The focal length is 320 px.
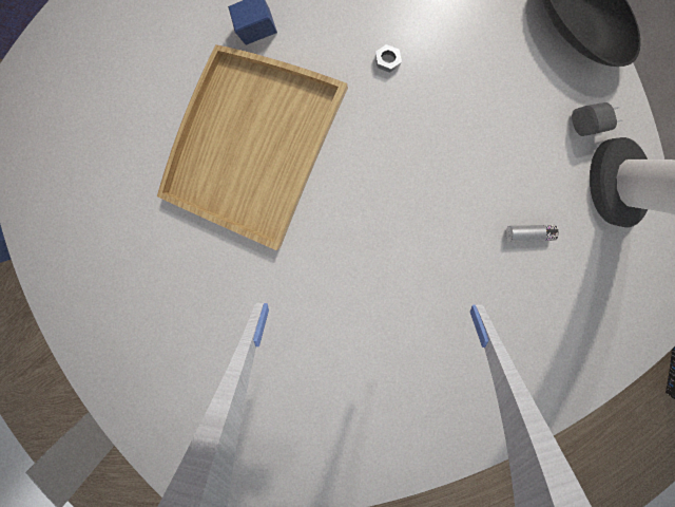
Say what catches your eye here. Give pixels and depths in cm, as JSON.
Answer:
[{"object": "plug", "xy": [594, 118], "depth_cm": 18.9}, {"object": "cube", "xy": [252, 20], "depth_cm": 19.7}, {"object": "battery", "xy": [532, 232], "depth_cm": 23.4}, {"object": "nut", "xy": [390, 52], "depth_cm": 21.9}, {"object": "bowl", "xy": [598, 29], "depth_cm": 19.2}, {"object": "tray", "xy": [250, 143], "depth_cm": 24.5}]

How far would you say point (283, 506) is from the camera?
0.340m

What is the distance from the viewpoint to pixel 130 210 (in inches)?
10.48

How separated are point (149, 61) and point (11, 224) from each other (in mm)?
327

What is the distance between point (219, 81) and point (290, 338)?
23.9cm

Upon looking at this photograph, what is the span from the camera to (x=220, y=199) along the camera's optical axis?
0.256 m

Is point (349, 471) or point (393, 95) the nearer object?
point (393, 95)

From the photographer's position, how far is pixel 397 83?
230 millimetres

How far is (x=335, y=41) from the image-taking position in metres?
0.225

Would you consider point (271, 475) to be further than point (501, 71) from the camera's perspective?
Yes

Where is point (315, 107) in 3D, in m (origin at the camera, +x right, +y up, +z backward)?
(-0.017, 0.117, -0.236)

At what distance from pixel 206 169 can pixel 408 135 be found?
0.173m

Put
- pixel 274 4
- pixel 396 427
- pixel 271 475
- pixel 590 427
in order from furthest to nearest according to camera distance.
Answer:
pixel 590 427, pixel 271 475, pixel 396 427, pixel 274 4

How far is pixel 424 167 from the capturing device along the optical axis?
243mm

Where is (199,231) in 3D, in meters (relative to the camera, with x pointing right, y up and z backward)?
(-0.124, 0.019, -0.266)

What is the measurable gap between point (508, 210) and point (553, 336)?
144mm

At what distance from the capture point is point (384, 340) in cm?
27.6

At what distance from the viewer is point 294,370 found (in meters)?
0.288
